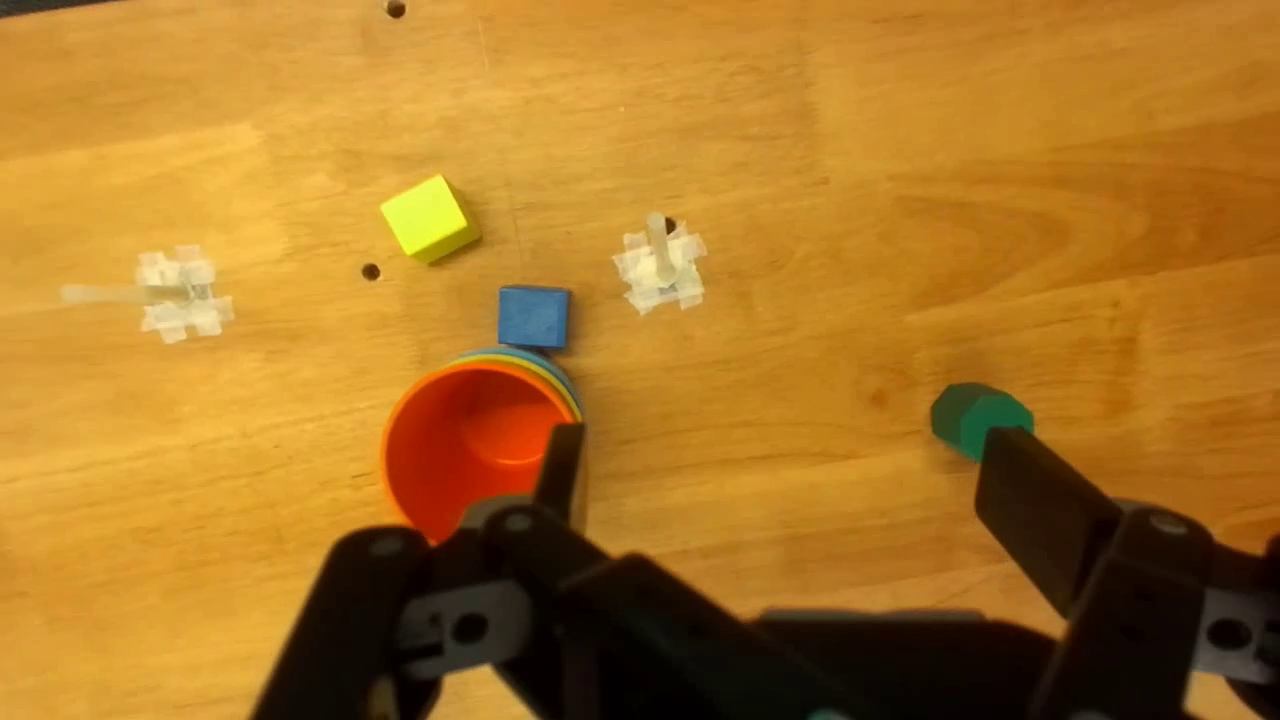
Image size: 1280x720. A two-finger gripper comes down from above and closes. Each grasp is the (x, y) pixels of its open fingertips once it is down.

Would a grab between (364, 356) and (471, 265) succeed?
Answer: No

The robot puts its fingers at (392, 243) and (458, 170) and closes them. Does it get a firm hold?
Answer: Yes

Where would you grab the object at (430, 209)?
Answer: [[391, 248], [485, 195]]

